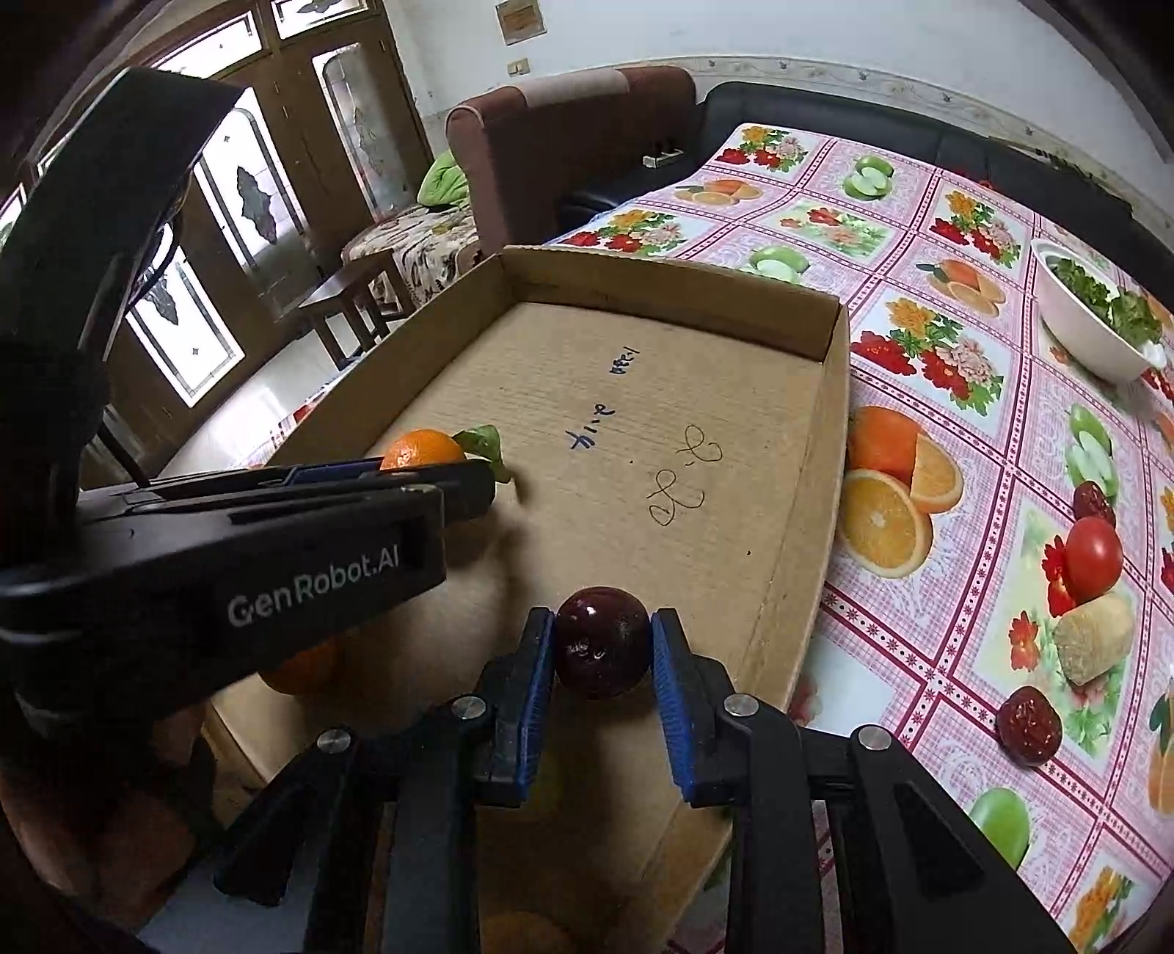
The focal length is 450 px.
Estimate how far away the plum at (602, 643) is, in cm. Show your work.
Physical size ≈ 2.9 cm
Opposite edges: (600, 586), (604, 697)
Size in the image = √((604 − 600)² + (697 − 586)²) = 111 px
Distance = focal length × physical size / size in the image = 450 × 2.9 / 111 = 11.8 cm
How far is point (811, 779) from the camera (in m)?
0.061
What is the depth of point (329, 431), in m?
0.185
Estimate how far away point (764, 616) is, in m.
0.131
